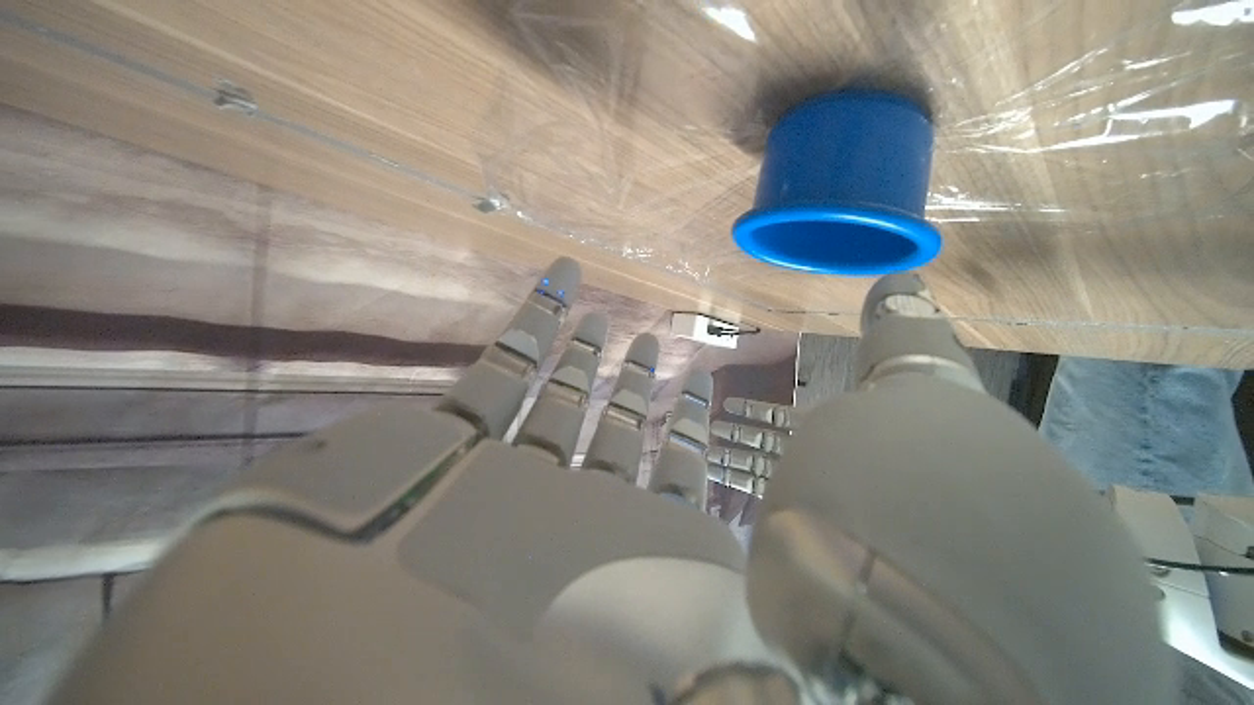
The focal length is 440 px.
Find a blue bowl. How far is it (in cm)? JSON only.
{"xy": [839, 181], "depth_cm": 15.6}
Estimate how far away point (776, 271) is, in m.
0.433
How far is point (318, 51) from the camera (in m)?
0.204
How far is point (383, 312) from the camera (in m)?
0.574
